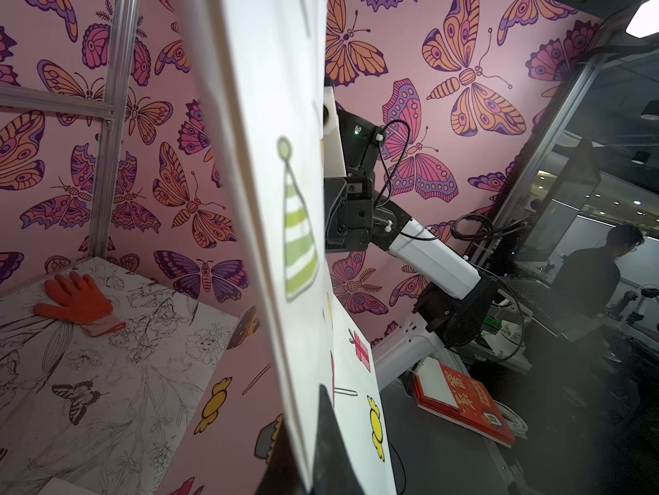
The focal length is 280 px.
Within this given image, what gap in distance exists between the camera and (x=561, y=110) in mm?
606

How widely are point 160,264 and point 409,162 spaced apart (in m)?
0.756

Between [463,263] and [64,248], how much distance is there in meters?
0.959

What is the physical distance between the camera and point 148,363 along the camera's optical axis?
0.570m

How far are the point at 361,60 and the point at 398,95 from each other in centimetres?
11.2

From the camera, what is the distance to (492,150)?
666mm

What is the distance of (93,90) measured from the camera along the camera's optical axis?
616 millimetres

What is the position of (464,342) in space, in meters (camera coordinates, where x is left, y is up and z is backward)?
(-0.238, -0.158, -0.514)

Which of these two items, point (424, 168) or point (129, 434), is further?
point (424, 168)

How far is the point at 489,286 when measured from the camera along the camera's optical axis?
479mm

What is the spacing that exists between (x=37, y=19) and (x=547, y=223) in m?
1.028

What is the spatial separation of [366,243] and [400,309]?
21.58 inches

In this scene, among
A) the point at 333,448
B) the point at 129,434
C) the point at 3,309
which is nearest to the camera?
the point at 333,448

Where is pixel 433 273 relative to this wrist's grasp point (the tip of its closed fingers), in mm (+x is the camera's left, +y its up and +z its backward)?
(-171, 11, -360)

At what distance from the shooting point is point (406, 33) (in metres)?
0.609

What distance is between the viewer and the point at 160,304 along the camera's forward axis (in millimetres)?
719

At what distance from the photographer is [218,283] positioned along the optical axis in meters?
0.813

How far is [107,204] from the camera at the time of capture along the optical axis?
2.469 ft

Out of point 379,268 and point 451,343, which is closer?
point 451,343

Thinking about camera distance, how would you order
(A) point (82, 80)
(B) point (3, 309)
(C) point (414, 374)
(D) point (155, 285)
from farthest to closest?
(C) point (414, 374) > (D) point (155, 285) > (A) point (82, 80) > (B) point (3, 309)

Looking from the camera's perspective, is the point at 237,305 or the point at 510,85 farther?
the point at 237,305

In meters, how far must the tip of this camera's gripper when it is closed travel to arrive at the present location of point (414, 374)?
0.839

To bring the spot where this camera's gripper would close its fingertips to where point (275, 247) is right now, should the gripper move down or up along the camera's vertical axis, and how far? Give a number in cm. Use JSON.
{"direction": "up", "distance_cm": 4.9}

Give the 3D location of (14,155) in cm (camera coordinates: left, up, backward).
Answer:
(63.4, 17.4, -51.0)

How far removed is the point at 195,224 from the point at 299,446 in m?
0.800

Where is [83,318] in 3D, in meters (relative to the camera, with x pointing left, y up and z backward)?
(0.548, -0.148, -0.583)

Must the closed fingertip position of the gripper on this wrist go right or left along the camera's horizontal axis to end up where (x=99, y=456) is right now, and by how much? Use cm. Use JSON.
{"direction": "left", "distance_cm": 35.1}
